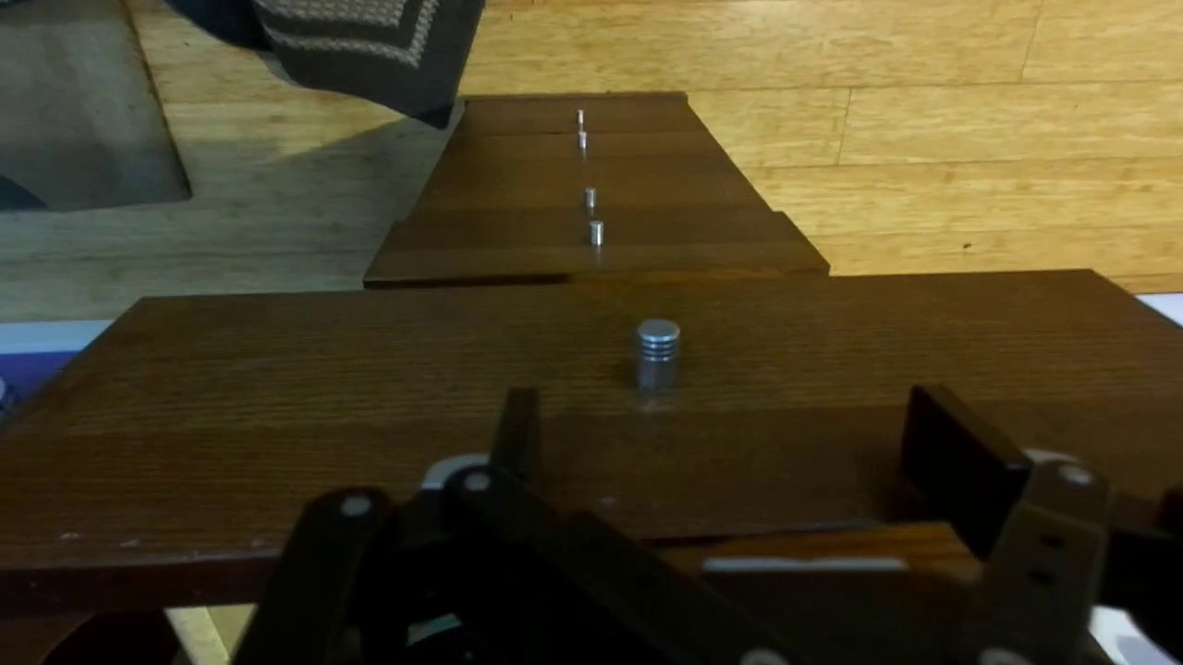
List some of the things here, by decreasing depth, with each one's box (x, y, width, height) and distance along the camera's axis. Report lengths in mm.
dark patterned rug: [165, 0, 319, 127], 1062 mm
brown wooden dresser: [365, 93, 464, 195], 694 mm

